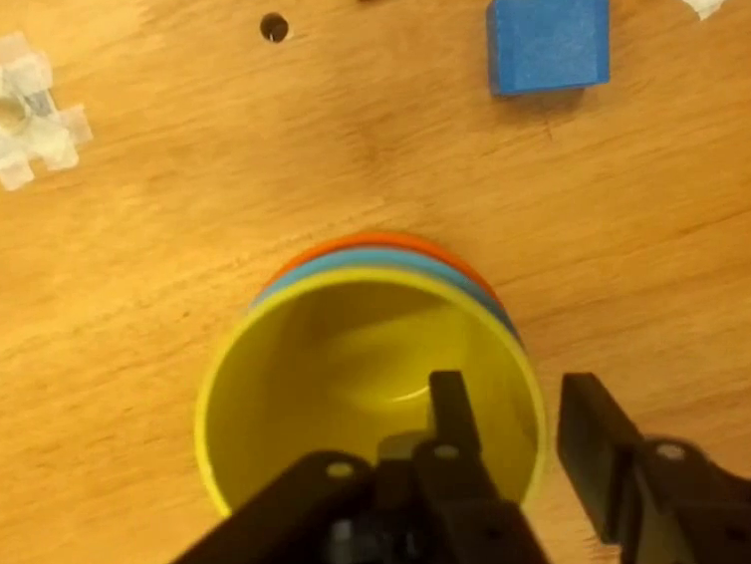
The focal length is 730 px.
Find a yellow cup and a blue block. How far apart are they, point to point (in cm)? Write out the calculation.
Yellow cup: pixel (316, 371), depth ≈ 24.7 cm
Blue block: pixel (551, 41), depth ≈ 22.6 cm
Offset in the image plane ≈ 12.7 cm
Depth offset = 24.7 - 22.6 = 2.1 cm
Distance = √(offset in the image plane² + depth offset²) = √(12.7² + 2.1²) = 12.9 cm
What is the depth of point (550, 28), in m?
0.23
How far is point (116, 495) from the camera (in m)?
0.31
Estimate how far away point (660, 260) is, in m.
0.27
